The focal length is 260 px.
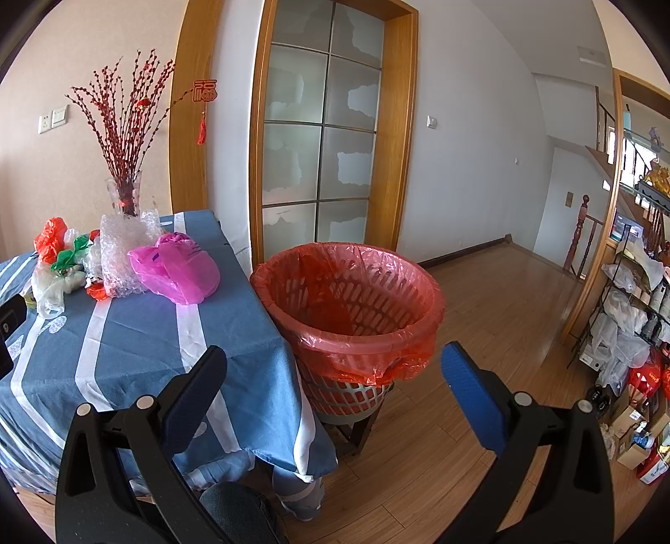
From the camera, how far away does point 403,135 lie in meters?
1.441

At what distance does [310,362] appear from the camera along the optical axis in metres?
0.287

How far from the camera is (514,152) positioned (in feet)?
7.953

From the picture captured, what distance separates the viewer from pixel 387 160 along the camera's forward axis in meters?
1.622

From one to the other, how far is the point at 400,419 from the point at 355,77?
1.965 metres

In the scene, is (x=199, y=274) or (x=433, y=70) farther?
(x=433, y=70)

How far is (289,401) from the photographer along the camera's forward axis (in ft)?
0.869

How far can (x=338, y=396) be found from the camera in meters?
0.355

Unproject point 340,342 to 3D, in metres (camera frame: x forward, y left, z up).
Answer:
(0.266, -0.006, -0.074)

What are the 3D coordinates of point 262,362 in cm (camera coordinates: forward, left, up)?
(24.8, 7.4, -9.3)

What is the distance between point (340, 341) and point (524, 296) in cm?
238.0

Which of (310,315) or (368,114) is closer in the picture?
(310,315)

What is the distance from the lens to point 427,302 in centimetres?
38.3

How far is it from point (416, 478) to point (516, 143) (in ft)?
11.780

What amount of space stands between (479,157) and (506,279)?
4.028 ft

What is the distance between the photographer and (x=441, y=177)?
71.71 inches

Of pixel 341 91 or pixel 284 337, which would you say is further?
pixel 341 91

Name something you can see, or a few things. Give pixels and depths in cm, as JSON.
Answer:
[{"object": "red liner", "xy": [348, 301], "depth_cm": 54.0}, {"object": "pink bag", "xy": [176, 268], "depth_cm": 28.8}]
